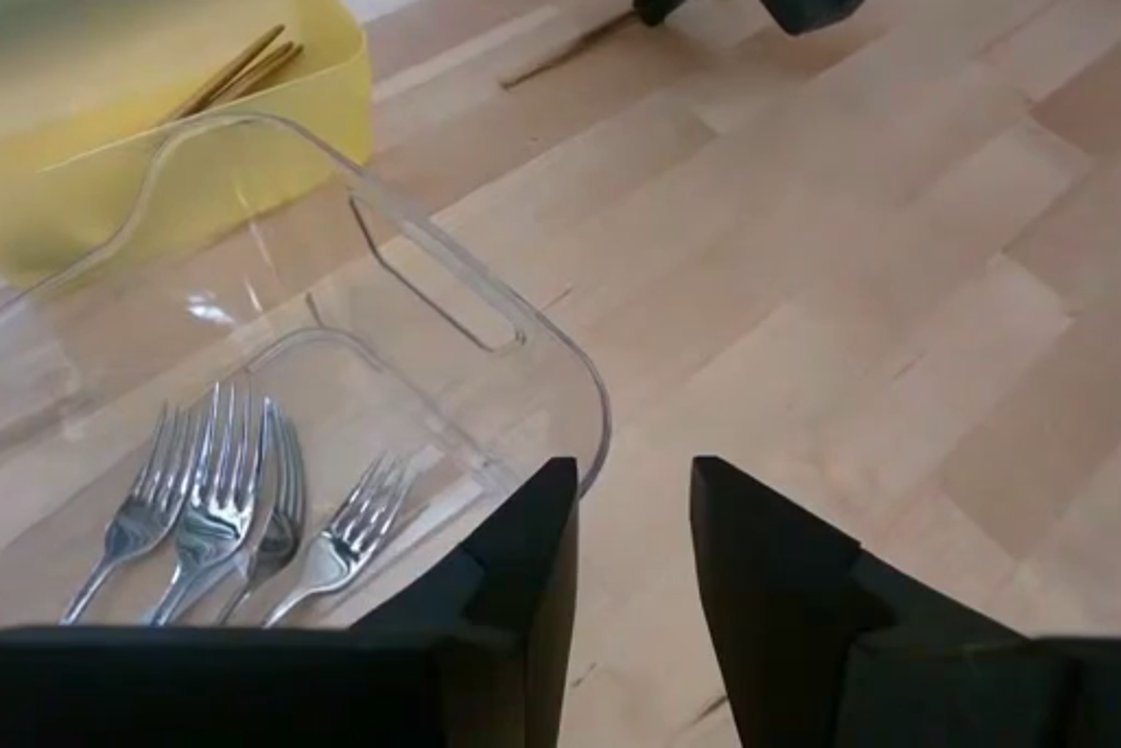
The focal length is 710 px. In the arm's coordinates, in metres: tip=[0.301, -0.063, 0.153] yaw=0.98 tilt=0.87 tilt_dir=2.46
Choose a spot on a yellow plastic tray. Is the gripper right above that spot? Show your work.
Yellow plastic tray: at (31, 62)
Where the gripper would land: (547, 643)
Error right in the image ≈ -0.256 m
Error up in the image ≈ 0.257 m
Image right, in the arm's axes = (cos(yaw), sin(yaw)) = (cos(0.98), sin(0.98)) = (0.557, 0.830)
Image up, in the arm's axes = (-sin(yaw), cos(yaw)) = (-0.830, 0.557)
Move = error right × image right + error up × image up = -0.256 × (0.557, 0.830) + 0.257 × (-0.830, 0.557) = (-0.356, -0.069) m
New position = tip + move = (0.301, -0.063) + (-0.356, -0.069) = (-0.055, -0.132) m
Distance to move = √((-0.356)² + (-0.069)²) = 0.363 m
Lined up (within 0.02 m)? 0.363 ≥ 0.02, so no
